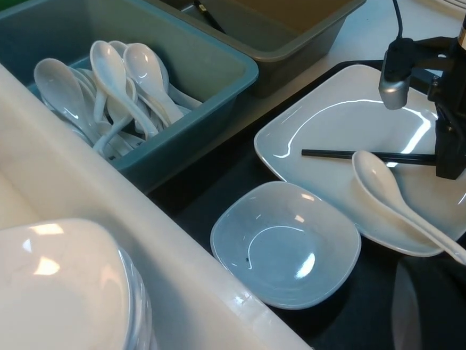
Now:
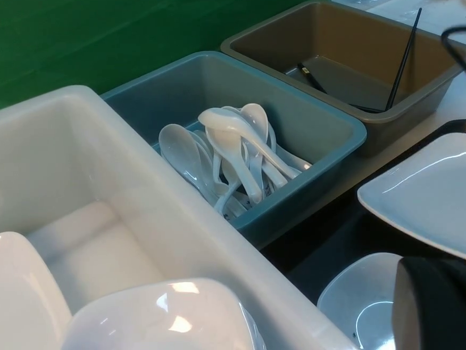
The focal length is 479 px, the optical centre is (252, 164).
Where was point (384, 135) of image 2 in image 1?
[277, 76]
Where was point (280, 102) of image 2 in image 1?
[172, 38]
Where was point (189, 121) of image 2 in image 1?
[74, 59]
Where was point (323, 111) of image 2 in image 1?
[215, 48]
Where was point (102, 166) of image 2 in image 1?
out of view
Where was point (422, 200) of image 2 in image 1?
[311, 138]
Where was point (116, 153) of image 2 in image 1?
out of view
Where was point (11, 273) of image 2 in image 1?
out of view
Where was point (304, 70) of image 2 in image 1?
[201, 7]
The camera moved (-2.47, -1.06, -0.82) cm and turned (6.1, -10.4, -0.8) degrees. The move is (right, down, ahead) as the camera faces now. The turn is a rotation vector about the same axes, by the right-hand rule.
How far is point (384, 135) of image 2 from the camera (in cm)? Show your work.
Match in image 1: (277, 76)
Lens distortion: small
With the camera's turn undone = (277, 76) rotated by (-6.1, 10.4, 0.8) degrees = (366, 127)
Parallax in x = 366 - 384 = -18 px
Pixels from centre = 366 - 252 = 114 px
Depth = (focal length * move right - pixels from centre * move ahead) / parallax = (479 * (-2.47) - 114 * (-0.82)) / (-18) = (-1183.13 - (-93.48)) / (-18) = -1089.65 / (-18) = 60.5 cm
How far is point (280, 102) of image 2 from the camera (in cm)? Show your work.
Match in image 1: (172, 38)
Lens distortion: small
With the camera's turn undone = (172, 38) rotated by (-6.1, 10.4, 0.8) degrees = (262, 92)
Parallax in x = 262 - 280 = -18 px
Pixels from centre = 262 - 252 = 10 px
Depth = (focal length * move right - pixels from centre * move ahead) / parallax = (479 * (-2.47) - 10 * (-0.82)) / (-18) = (-1183.13 - (-8.2)) / (-18) = -1174.93 / (-18) = 65.3 cm
